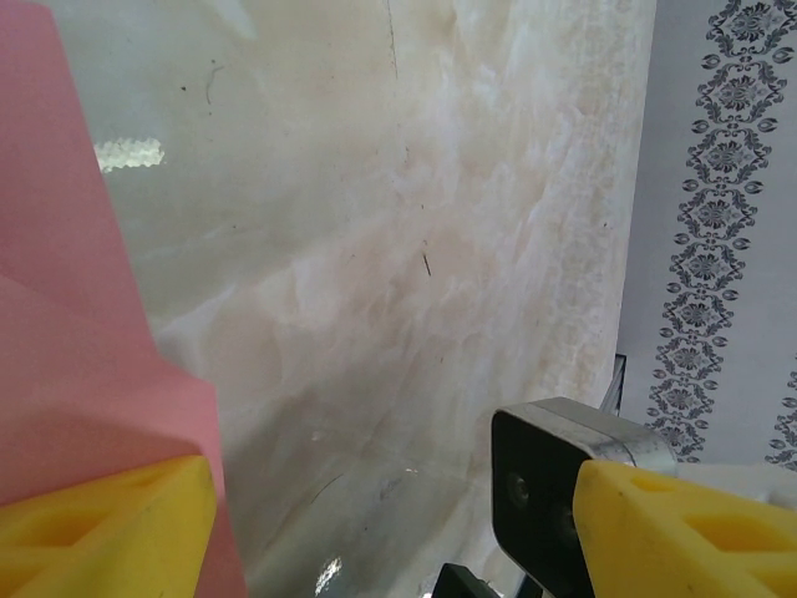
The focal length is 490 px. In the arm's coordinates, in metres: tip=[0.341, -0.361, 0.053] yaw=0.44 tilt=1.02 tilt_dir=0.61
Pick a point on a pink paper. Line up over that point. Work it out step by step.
Pink paper: at (92, 404)
Where the gripper would land: (257, 424)
Gap right in the picture ≈ -0.033 m
Gap up in the picture ≈ 0.021 m
Picture right, in the arm's axes = (cos(yaw), sin(yaw)) = (cos(0.44), sin(0.44)) = (0.905, 0.426)
Picture up, in the arm's axes = (-sin(yaw), cos(yaw)) = (-0.426, 0.905)
Move = gap right × picture right + gap up × picture up = -0.033 × (0.905, 0.426) + 0.021 × (-0.426, 0.905) = (-0.039, 0.005) m
New position = tip + move = (0.341, -0.361) + (-0.039, 0.005) = (0.302, -0.356) m
Length of the move = √((-0.039)² + 0.005²) = 0.039 m
Already lined up (within 0.02 m)? 0.039 ≥ 0.02, so no
